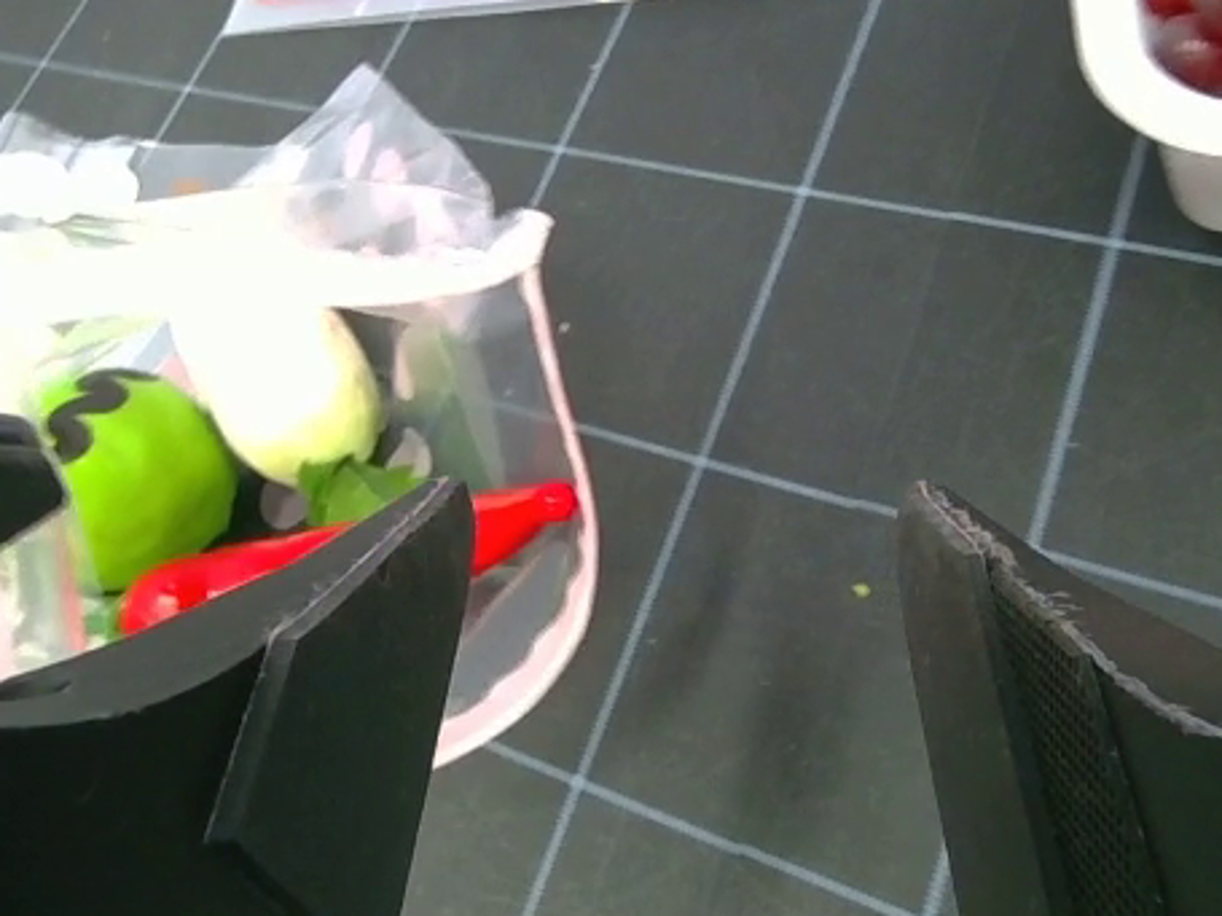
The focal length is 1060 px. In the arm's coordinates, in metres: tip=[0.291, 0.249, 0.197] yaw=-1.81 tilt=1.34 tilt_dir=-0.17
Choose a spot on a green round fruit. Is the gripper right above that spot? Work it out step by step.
Green round fruit: at (149, 471)
Going straight down, the gripper lands at: (864, 719)
Offset right in the picture ≈ -0.195 m
Offset up in the picture ≈ 0.066 m
Picture right, in the arm's axes = (cos(yaw), sin(yaw)) = (cos(-1.81), sin(-1.81)) = (-0.237, -0.972)
Picture up, in the arm's axes = (-sin(yaw), cos(yaw)) = (0.972, -0.237)
Move = offset right * picture right + offset up * picture up = -0.195 * (-0.237, -0.972) + 0.066 * (0.972, -0.237) = (0.110, 0.174) m
Target = tip + move = (0.291, 0.249) + (0.110, 0.174) = (0.401, 0.423) m
Length of the move = sqrt(0.110^2 + 0.174^2) = 0.206 m
Lined up (within 0.02 m)? 0.206 >= 0.02, so no
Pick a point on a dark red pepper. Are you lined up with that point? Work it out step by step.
Dark red pepper: at (514, 514)
Going straight down, the gripper lands at: (864, 719)
Offset right in the picture ≈ -0.070 m
Offset up in the picture ≈ 0.037 m
Picture right, in the arm's axes = (cos(yaw), sin(yaw)) = (cos(-1.81), sin(-1.81)) = (-0.237, -0.972)
Picture up, in the arm's axes = (-sin(yaw), cos(yaw)) = (0.972, -0.237)
Move = offset right * picture right + offset up * picture up = -0.070 * (-0.237, -0.972) + 0.037 * (0.972, -0.237) = (0.053, 0.059) m
Target = tip + move = (0.291, 0.249) + (0.053, 0.059) = (0.344, 0.308) m
Length of the move = sqrt(0.053^2 + 0.059^2) = 0.079 m
Lined up (within 0.02 m)? 0.079 >= 0.02, so no
